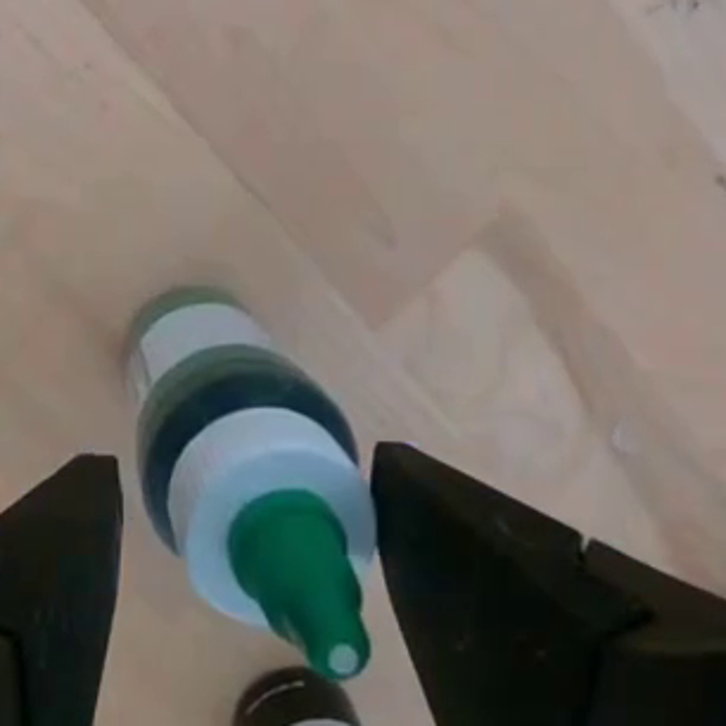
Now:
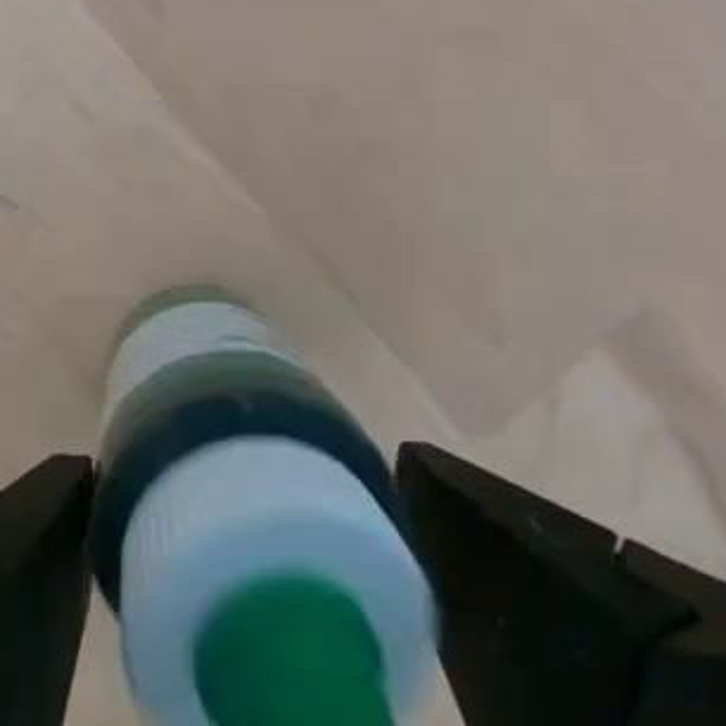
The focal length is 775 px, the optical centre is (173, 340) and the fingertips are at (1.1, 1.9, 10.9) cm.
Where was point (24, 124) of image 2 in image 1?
out of view
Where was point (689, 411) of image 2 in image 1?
[549, 300]
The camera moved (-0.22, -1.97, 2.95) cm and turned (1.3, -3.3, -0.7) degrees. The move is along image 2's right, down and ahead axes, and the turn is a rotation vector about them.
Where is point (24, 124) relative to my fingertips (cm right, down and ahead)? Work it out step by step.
Match in image 1: out of view, so can't triangulate
Depth ≈ 14.9 cm
Right of the camera = (x − centre x) × depth ÷ focal length = (24 − 173) × 14.9 ÷ 775 = -2.9 cm
Down from the camera = (y − centre y) × depth ÷ focal length = (124 − 340) × 14.9 ÷ 775 = -4.2 cm
Offset = (right, down, depth) − fingertips = (-2.9, -4.2, 14.9) − (1.1, 1.9, 10.9) = (-4.0, -6.1, 4.0) cm
Between the fingers? no
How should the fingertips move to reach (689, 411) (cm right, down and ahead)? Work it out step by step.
Match in image 1: (549, 300)
Lens distortion: small
Corrected for the turn = (549, 300) rotated by (-1.3, 3.3, 0.7) degrees = (606, 322)
Disparity in y = 322 − 411 = -89 px
Pixels from centre = 322 − 340 = -18 px
Depth = (focal length × move down − pixels from centre × move ahead) ÷ disparity = (775 × (-1.97) − (-18) × 2.95) ÷ (-89) = (-1526.75 − (-53.1)) ÷ (-89) = -1473.65 ÷ (-89) = 16.6 cm
Right of the camera = (x − centre x) × depth ÷ focal length = (689 − 173) × 16.6 ÷ 775 = 11.1 cm
Down from the camera = (y − centre y) × depth ÷ focal length = (411 − 340) × 16.6 ÷ 775 = 1.5 cm
Offset = (right, down, depth) − fingertips = (11.1, 1.5, 16.6) − (1.1, 1.9, 10.9) = (10.0, -0.4, 5.7) cm
Between the fingers? no
